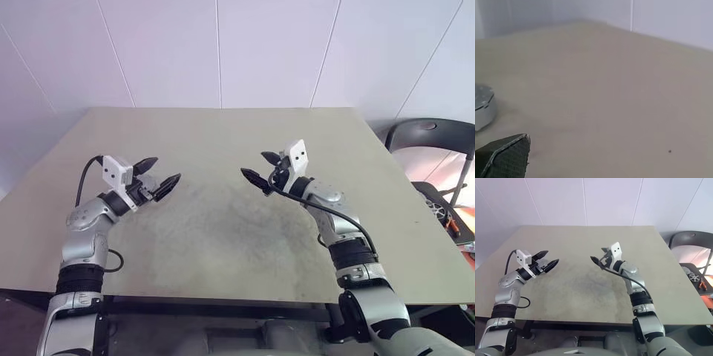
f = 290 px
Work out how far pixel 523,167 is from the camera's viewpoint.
Around 9 cm

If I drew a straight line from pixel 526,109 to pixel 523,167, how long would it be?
Around 29 cm

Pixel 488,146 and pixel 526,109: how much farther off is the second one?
Around 30 cm

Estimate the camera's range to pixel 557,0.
Around 98 cm

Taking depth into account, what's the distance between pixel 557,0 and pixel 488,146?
Around 96 cm

